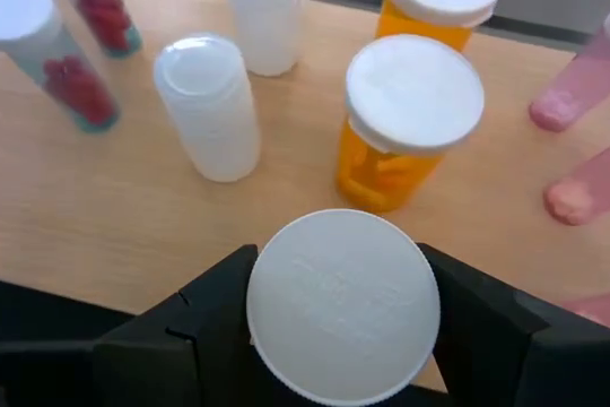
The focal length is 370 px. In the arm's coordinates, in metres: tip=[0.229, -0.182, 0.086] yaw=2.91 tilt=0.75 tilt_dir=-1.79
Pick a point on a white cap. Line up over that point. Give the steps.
White cap: at (342, 305)
Spot straight below the gripper: (344, 265)
Gap right in the picture ≈ -0.003 m
Gap up in the picture ≈ -0.014 m
Picture right, in the arm's axes = (cos(yaw), sin(yaw)) = (cos(2.91), sin(2.91)) = (-0.973, 0.230)
Picture up, in the arm's axes = (-sin(yaw), cos(yaw)) = (-0.230, -0.973)
Move = gap right · picture right + gap up · picture up = -0.003 · (-0.973, 0.230) + (-0.014) · (-0.230, -0.973) = (0.006, 0.013) m
Goal = tip + move = (0.229, -0.182) + (0.006, 0.013) = (0.235, -0.169) m
Distance to move = √(0.006² + 0.013²) = 0.014 m
Already lined up (within 0.02 m)? 0.014 < 0.02, so yes
